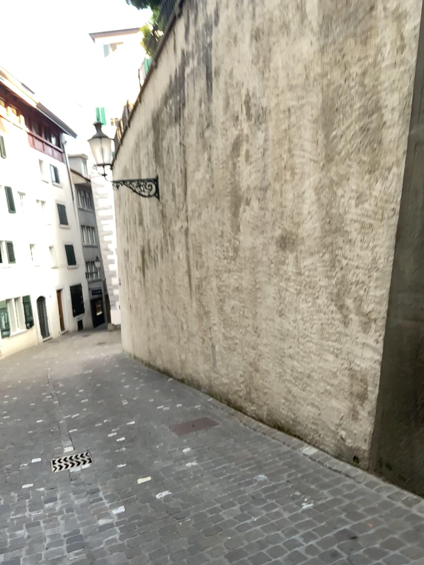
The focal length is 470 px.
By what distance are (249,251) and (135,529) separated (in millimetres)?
2663

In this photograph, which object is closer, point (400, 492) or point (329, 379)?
point (400, 492)

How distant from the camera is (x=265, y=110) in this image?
13.7 ft

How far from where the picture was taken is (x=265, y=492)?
3062 millimetres

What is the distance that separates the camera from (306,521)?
8.55ft

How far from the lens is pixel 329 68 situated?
3.17 meters

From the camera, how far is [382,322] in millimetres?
2771

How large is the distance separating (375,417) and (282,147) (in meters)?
2.20

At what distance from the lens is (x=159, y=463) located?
399cm

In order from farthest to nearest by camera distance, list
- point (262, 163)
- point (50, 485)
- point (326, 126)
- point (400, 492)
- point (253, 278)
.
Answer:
1. point (253, 278)
2. point (262, 163)
3. point (50, 485)
4. point (326, 126)
5. point (400, 492)

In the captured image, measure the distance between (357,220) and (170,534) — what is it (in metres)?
2.22

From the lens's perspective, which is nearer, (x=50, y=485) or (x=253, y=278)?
(x=50, y=485)

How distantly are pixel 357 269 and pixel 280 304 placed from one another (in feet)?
3.88

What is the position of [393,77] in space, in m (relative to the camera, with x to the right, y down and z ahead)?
(1.00, -1.10, 2.60)

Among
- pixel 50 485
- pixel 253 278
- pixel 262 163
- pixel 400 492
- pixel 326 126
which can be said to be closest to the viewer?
pixel 400 492

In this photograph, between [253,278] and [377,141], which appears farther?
[253,278]

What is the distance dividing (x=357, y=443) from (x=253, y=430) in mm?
1680

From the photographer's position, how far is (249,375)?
495cm

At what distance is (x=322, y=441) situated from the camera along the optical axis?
3.55 m

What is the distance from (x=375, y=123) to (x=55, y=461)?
3.95 m

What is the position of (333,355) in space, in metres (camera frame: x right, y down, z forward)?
(0.87, 0.56, 3.35)

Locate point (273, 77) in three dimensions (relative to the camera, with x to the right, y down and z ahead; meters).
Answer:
(0.53, -1.68, 3.97)

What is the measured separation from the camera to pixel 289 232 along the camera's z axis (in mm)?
3857
